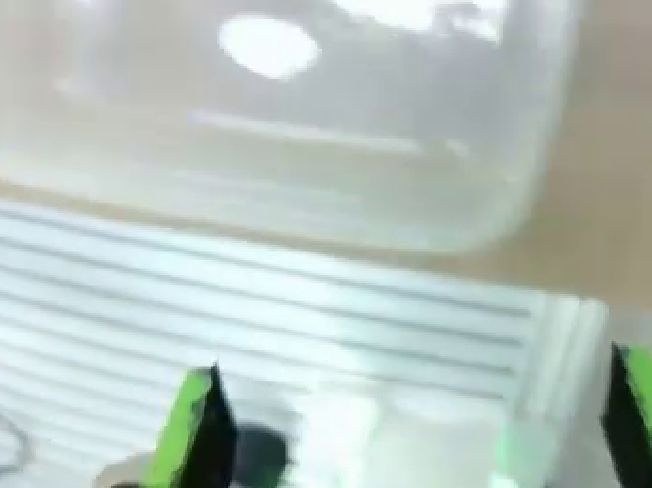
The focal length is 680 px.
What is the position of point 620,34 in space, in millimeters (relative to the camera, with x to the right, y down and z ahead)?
(173, -124, 366)

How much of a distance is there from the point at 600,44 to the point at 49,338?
1.934ft

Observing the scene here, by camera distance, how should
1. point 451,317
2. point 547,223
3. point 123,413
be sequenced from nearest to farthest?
1. point 547,223
2. point 451,317
3. point 123,413

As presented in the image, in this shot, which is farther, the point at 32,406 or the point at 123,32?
the point at 32,406

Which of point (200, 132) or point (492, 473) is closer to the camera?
point (200, 132)

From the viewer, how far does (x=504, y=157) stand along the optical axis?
0.40 m

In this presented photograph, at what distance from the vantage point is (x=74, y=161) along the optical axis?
449mm

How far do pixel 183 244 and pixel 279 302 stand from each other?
0.10 metres

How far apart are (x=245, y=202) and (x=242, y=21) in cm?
11.4

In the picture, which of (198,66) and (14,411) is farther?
(14,411)

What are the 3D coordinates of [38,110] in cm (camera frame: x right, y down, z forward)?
(-20.1, -9.0, 44.3)

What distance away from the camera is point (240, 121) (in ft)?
1.38

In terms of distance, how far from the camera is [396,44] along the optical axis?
0.39 meters

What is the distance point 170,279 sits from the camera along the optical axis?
629 millimetres

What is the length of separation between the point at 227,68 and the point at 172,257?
0.829 feet

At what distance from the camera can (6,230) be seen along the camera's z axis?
0.65m

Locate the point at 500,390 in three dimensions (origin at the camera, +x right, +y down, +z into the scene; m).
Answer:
(0.158, 0.137, 0.607)

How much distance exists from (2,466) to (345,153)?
62.4 cm

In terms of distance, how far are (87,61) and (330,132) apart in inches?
6.74

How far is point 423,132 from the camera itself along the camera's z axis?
40.4 centimetres

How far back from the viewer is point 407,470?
1.917ft

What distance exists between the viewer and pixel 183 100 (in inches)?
16.65

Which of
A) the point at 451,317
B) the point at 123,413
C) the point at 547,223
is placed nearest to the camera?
the point at 547,223
